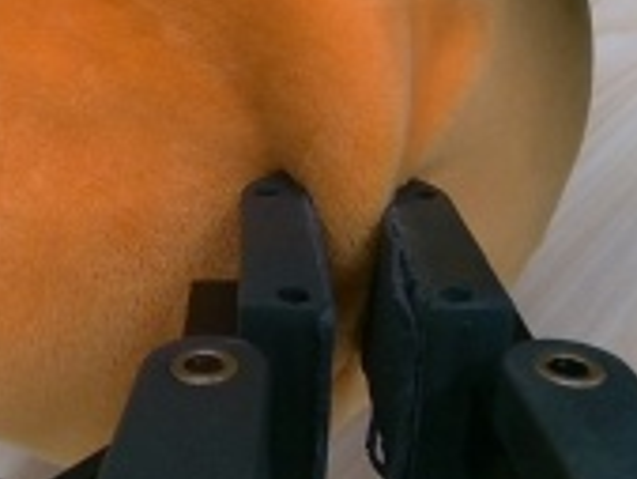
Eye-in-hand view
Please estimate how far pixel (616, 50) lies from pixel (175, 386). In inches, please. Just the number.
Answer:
10.8
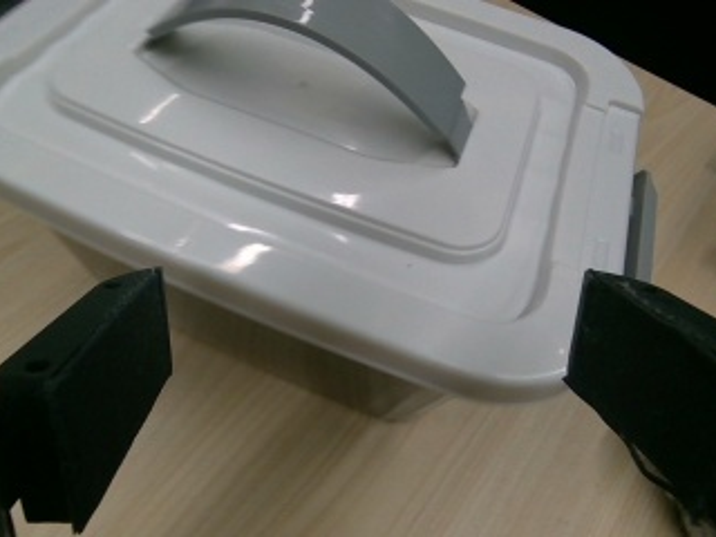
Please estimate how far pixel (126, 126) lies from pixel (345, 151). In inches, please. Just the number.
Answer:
3.0
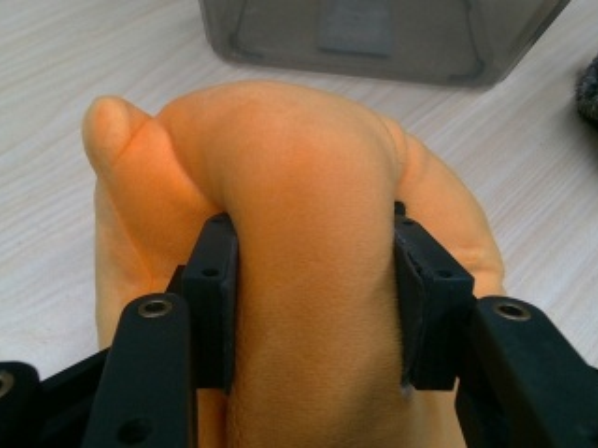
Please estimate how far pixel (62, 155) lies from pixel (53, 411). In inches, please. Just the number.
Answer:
7.7
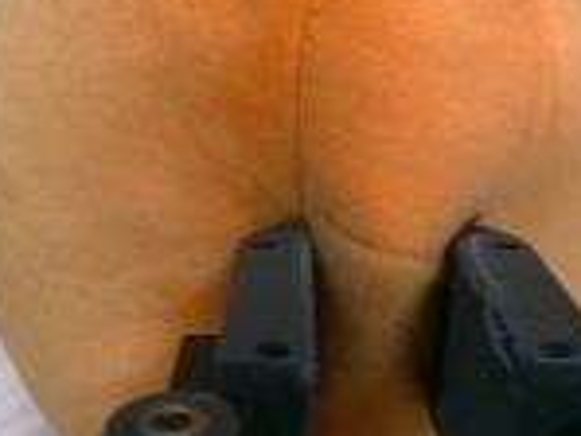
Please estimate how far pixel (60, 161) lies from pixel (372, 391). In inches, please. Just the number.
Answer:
1.8
